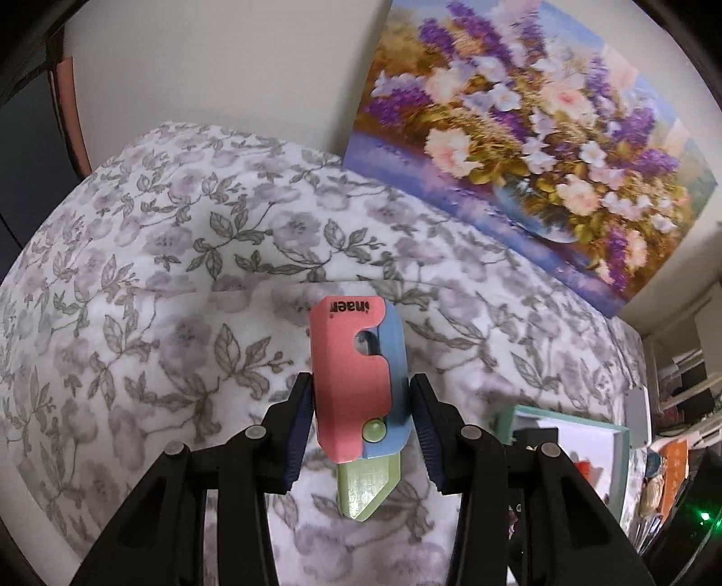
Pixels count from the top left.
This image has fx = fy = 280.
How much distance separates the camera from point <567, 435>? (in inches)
Approx. 10.1 inches.
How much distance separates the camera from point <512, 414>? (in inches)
Approx. 9.1 inches.
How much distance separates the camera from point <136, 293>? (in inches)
Approx. 9.2 inches.
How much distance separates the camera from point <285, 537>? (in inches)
Approx. 6.7 inches.
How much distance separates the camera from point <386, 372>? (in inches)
Approx. 4.4 inches.
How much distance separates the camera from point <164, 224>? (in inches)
Approx. 11.4 inches.
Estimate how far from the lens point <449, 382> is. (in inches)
Approx. 10.5 inches.
